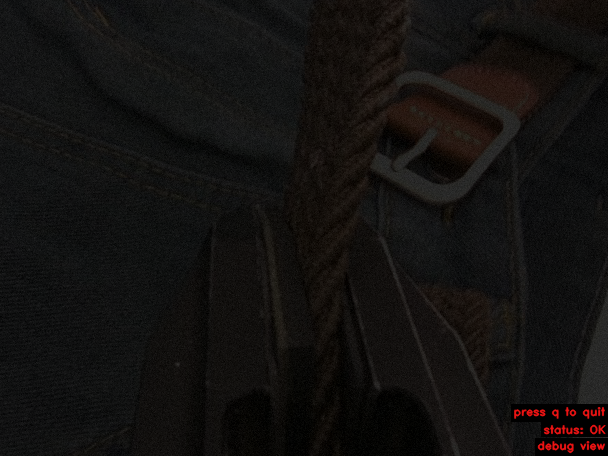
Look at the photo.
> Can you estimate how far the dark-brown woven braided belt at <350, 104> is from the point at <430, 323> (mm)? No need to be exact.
29
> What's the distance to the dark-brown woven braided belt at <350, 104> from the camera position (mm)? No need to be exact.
70
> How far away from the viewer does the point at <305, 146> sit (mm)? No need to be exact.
79
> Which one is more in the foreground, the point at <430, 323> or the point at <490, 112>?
point at <430, 323>
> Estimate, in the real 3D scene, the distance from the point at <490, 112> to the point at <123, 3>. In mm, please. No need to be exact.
135
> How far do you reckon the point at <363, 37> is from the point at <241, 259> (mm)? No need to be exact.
33
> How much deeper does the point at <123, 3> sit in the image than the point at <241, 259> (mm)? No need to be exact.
122
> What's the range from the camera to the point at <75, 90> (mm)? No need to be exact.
171
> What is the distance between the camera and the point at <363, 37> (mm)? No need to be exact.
72
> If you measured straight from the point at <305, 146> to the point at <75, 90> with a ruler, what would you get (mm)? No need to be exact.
124
